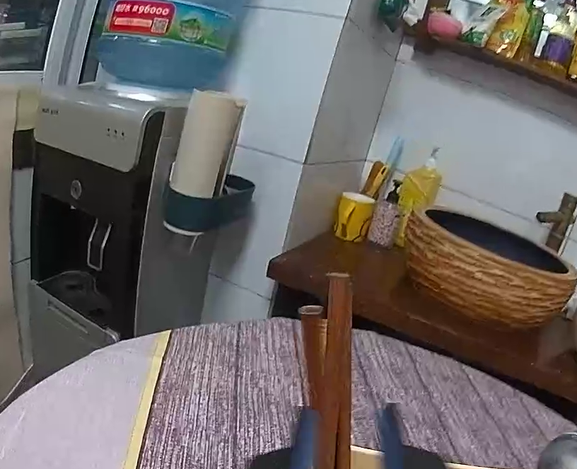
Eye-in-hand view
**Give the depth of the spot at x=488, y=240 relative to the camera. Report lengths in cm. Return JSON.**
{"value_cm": 98.5}

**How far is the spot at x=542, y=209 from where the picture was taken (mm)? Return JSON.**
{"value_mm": 991}

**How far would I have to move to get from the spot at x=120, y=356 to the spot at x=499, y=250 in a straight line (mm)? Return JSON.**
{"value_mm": 879}

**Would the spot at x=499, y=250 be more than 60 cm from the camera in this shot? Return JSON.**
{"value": true}

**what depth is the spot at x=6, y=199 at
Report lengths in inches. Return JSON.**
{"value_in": 29.8}

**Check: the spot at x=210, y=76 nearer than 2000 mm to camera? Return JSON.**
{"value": true}

